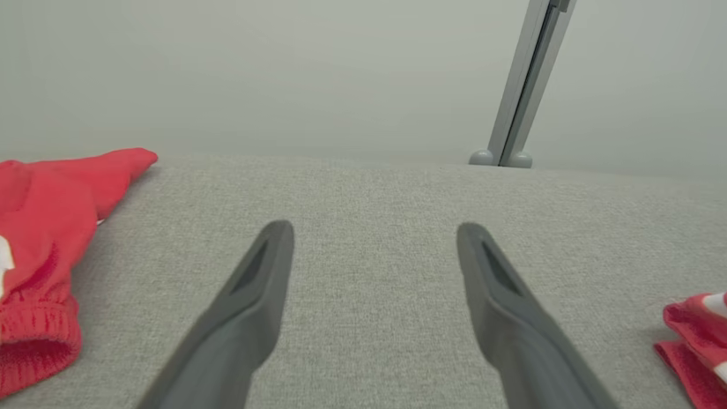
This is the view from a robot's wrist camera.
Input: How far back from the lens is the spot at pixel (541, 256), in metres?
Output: about 0.294 metres
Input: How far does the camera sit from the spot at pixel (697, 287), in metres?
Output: about 0.275 metres
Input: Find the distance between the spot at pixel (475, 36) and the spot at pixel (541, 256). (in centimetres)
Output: about 43.1 centimetres
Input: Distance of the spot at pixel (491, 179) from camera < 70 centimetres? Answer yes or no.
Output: yes
